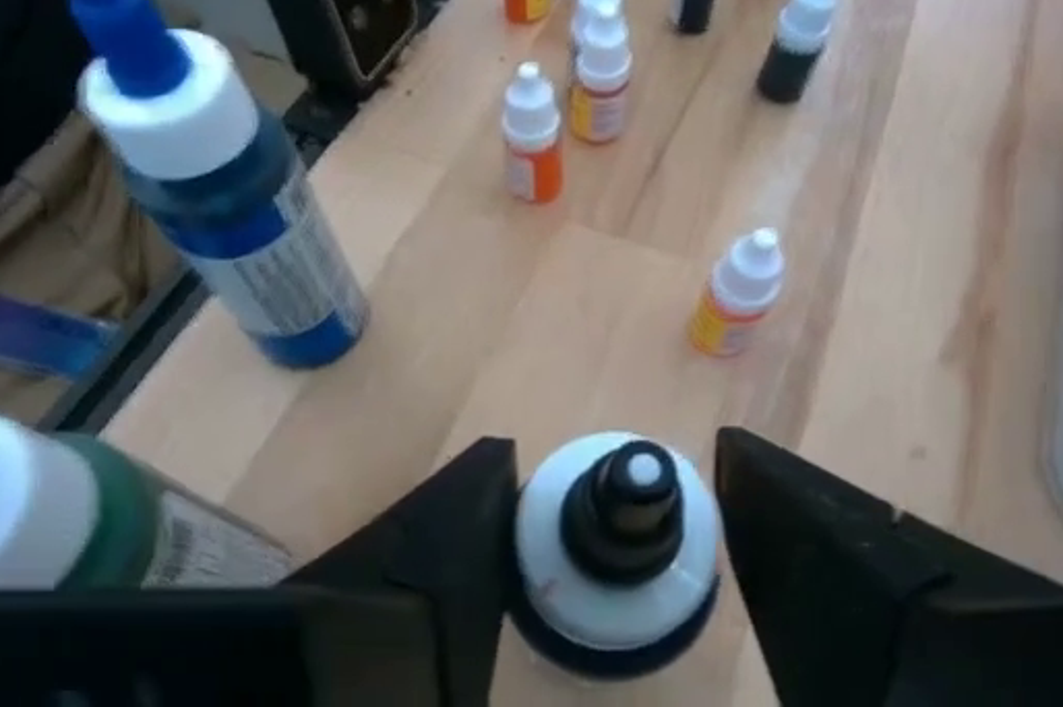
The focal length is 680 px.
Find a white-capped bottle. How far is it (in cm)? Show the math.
Pixel: (534, 156)
Edge pixels: (529, 62), (535, 201)
Apparent size = √((535 − 529)² + (201 − 62)²) = 139 px
Physical size ≈ 4.6 cm
Depth = focal length × physical size ÷ apparent size = 680 × 4.6 ÷ 139 = 22.5 cm
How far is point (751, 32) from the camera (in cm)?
27.7
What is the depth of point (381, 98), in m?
0.256
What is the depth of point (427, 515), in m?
0.075
